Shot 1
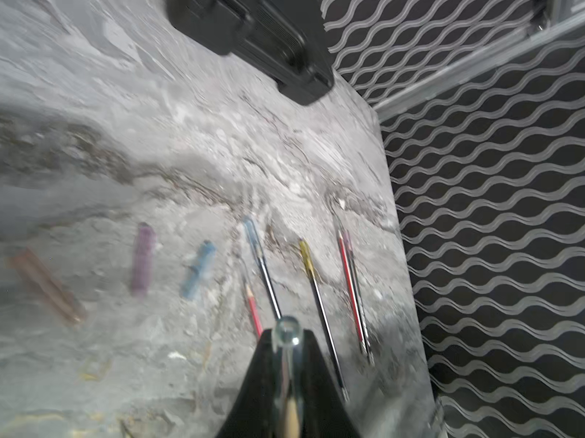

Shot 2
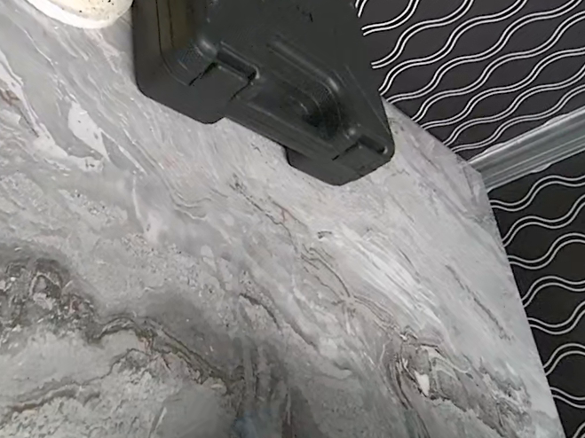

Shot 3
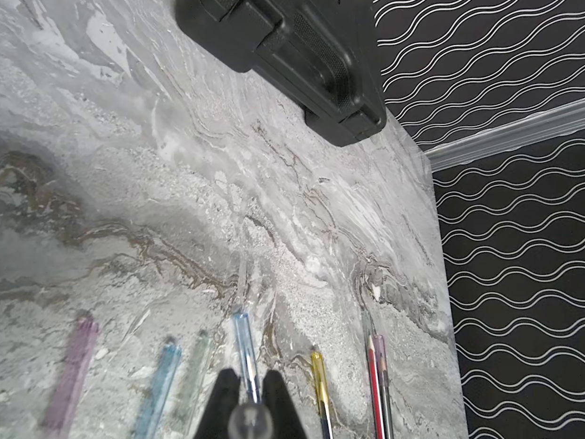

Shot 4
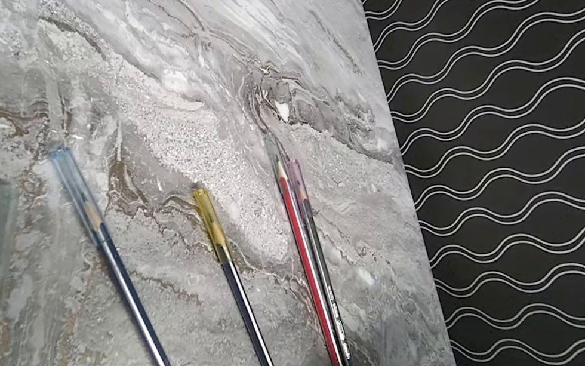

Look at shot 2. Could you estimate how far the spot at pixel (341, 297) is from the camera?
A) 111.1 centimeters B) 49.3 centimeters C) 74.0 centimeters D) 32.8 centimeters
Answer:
B
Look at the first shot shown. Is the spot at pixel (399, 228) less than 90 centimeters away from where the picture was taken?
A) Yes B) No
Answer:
A
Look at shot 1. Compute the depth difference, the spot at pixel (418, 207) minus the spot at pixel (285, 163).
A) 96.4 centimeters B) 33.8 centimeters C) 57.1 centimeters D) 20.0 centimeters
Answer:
B
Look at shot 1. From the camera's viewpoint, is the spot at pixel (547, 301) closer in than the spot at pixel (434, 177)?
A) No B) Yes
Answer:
B
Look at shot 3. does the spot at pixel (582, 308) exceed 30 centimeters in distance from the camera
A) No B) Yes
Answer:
B
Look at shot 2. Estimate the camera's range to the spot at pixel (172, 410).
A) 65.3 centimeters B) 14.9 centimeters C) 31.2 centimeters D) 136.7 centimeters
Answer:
C
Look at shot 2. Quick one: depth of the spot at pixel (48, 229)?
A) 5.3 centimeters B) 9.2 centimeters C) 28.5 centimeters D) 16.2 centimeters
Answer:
C
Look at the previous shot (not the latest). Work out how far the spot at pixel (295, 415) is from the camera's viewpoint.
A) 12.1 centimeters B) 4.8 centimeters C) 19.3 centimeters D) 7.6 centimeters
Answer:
D
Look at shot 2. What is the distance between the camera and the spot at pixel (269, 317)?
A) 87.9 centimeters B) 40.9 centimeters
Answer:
B
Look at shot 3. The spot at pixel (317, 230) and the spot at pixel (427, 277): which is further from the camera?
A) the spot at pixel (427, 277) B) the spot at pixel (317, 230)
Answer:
A
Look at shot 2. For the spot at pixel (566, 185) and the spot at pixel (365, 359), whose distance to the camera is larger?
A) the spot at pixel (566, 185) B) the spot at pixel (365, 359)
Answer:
A
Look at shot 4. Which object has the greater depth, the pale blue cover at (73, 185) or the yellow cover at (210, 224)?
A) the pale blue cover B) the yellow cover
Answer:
B
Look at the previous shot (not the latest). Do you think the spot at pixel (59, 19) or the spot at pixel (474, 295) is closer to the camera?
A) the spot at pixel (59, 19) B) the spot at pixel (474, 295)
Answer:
A
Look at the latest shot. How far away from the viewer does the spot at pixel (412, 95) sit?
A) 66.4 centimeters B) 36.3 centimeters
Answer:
A
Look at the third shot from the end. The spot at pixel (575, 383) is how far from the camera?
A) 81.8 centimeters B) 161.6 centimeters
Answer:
A
